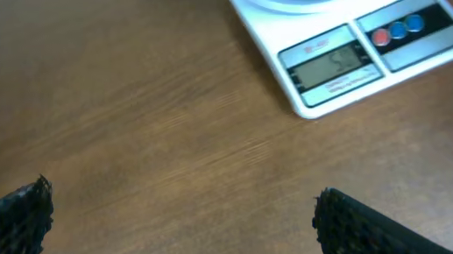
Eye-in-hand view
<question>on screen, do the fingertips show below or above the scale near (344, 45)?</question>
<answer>below</answer>
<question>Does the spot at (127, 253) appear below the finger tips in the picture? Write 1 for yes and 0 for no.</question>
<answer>1</answer>
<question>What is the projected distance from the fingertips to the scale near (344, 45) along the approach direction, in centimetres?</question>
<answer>16.7 cm</answer>
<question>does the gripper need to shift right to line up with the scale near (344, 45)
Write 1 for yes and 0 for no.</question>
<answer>1</answer>
